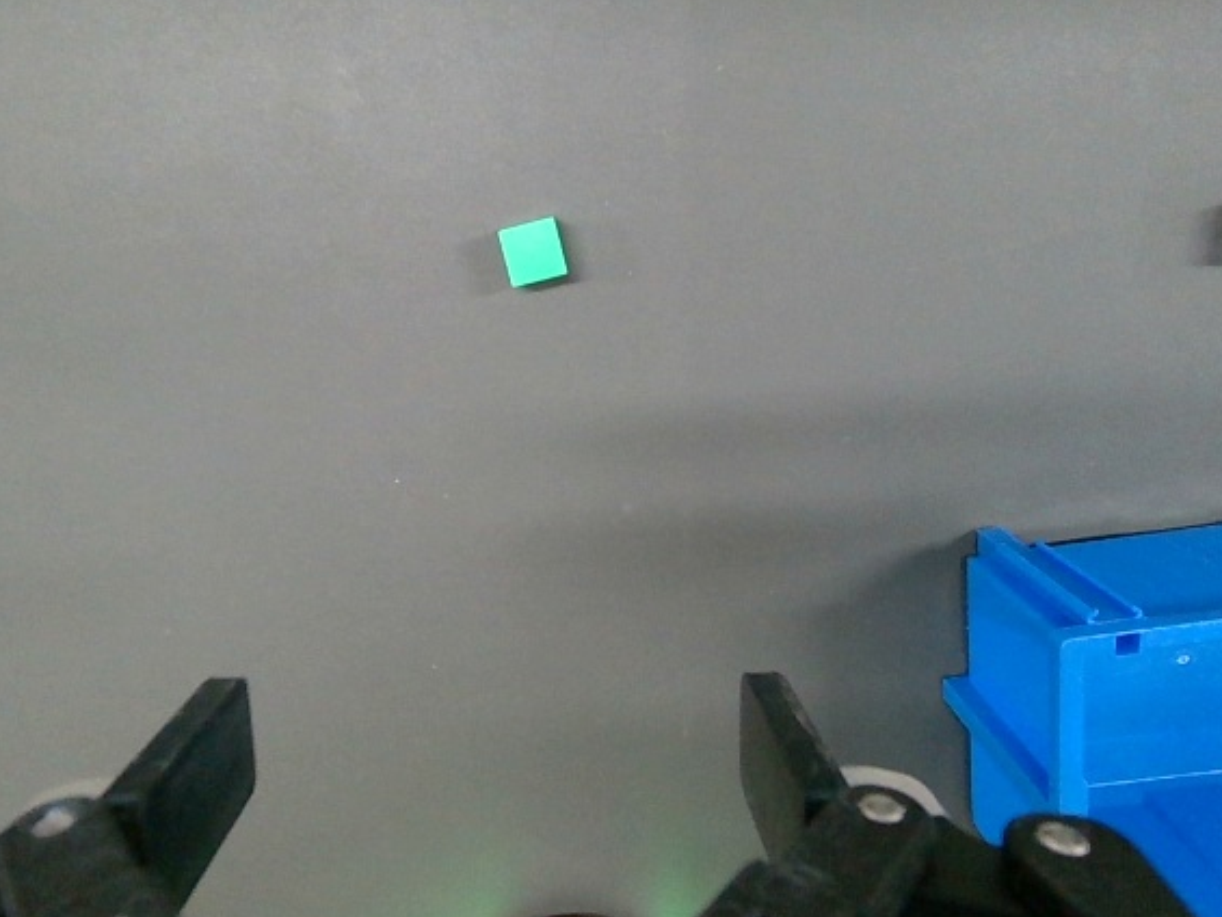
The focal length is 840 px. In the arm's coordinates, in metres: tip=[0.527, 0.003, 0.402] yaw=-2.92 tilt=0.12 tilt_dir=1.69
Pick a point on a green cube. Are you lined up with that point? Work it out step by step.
Green cube: at (533, 251)
Spot straight below the gripper: (543, 380)
Gap right in the image ≈ -0.003 m
Gap up in the image ≈ 0.086 m
Image right, in the arm's axes = (cos(yaw), sin(yaw)) = (cos(-2.92), sin(-2.92)) = (-0.976, -0.220)
Image up, in the arm's axes = (-sin(yaw), cos(yaw)) = (0.220, -0.976)
Move = gap right × image right + gap up × image up = -0.003 × (-0.976, -0.220) + 0.086 × (0.220, -0.976) = (0.022, -0.083) m
Target = tip + move = (0.527, 0.003) + (0.022, -0.083) = (0.549, -0.080) m
Length of the move = √(0.022² + (-0.083)²) = 0.086 m
Lined up (within 0.02 m)? 0.086 ≥ 0.02, so no
